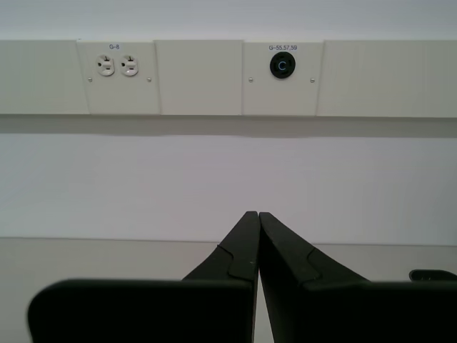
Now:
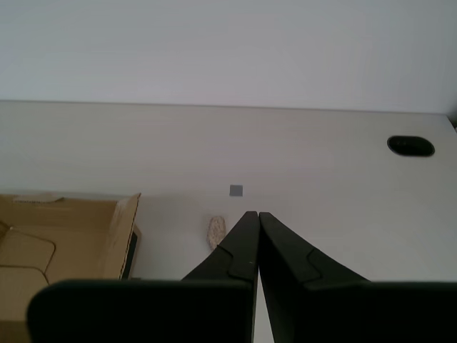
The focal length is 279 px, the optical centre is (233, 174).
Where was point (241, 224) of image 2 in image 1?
on the gripper
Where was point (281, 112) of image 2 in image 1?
hidden
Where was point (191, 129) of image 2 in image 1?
[188, 265]
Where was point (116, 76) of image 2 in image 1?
[115, 209]
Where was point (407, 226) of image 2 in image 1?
out of view
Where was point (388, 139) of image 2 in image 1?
[410, 274]
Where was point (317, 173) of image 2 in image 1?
hidden
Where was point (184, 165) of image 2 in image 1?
hidden
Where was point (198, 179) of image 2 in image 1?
hidden
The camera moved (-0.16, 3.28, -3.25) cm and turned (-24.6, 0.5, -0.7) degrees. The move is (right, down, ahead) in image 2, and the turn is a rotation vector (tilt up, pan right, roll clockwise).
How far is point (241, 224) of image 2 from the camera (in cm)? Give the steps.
Match in image 1: it moves with the camera, so can't triangulate
Depth by eye ~ 9.2 cm
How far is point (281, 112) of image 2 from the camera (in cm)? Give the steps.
Match in image 1: hidden, so can't triangulate
Depth by eye ~ 66.1 cm
